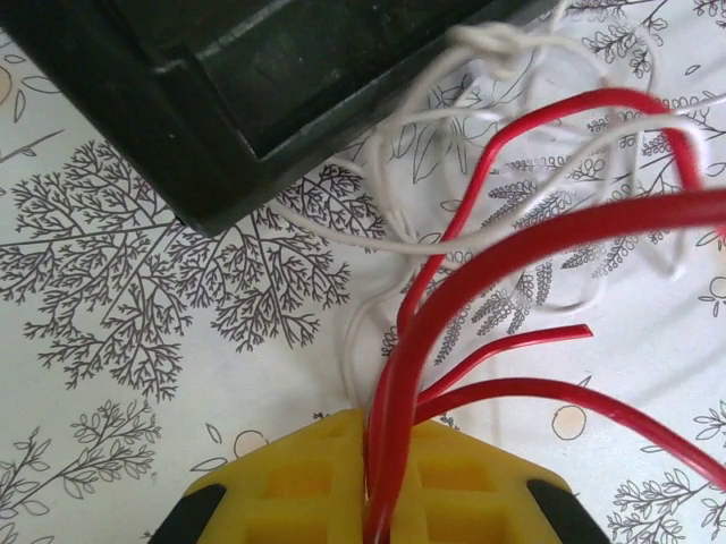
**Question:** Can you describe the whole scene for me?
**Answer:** Seen from above, yellow gripper fingers at the bottom are closed around several glossy red cables that bend off to the right. Behind them lies a loose tangle of white cord, next to the corner of a dark, open container. Everything is over a white surface printed with dark line drawings of branches, leaves and small pale orange fruits.

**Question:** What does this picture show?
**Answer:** A yellow gripper holds red cables above a surface patterned with plants, with a tangle of white cord and a dark bin nearby.

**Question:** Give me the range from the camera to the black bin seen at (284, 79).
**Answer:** Around 0.069 metres

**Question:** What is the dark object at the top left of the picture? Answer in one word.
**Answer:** Bin

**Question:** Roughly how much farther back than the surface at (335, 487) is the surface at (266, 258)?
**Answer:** Around 0.038 metres

